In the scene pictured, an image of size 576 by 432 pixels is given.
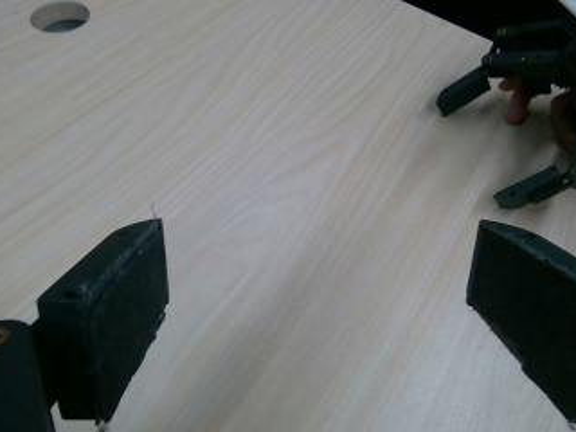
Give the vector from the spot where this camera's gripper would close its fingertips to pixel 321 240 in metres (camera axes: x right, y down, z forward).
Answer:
(0.013, 0.008, 0.138)

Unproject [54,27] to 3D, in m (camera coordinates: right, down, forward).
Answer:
(-0.212, -0.171, 0.351)

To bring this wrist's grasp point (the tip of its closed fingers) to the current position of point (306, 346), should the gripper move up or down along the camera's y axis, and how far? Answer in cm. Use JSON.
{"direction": "down", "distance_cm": 6.4}

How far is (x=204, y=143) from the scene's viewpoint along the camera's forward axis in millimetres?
285

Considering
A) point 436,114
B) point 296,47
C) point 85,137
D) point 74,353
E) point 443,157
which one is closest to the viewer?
point 74,353

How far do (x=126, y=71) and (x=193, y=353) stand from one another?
0.236 metres

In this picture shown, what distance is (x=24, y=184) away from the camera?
0.252 meters

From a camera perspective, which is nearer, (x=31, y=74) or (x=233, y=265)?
(x=233, y=265)

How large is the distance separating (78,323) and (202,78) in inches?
11.51

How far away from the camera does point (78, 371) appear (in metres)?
0.065

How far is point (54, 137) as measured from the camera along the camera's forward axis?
0.274 metres

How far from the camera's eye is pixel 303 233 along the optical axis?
25.3 centimetres

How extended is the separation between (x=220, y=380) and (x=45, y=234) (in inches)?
5.46

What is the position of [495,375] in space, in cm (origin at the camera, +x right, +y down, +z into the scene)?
(11.6, 8.9, 21.7)

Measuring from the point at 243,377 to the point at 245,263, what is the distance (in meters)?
0.065

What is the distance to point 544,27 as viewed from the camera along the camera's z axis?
274 mm

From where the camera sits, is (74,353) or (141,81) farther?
(141,81)

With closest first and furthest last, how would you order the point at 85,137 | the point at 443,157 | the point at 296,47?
the point at 85,137
the point at 443,157
the point at 296,47

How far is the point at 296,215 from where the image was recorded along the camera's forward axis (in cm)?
25.9

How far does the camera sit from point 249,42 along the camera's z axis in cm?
35.2

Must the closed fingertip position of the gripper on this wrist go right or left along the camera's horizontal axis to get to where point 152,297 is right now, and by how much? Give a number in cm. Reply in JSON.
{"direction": "left", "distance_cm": 3.9}

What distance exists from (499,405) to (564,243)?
0.126 m

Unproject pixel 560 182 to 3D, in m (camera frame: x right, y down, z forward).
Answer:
(0.173, -0.021, 0.247)

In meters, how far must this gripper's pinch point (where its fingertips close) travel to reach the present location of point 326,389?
0.125

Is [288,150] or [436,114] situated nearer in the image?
[288,150]

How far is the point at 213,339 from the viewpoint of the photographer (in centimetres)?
21.3
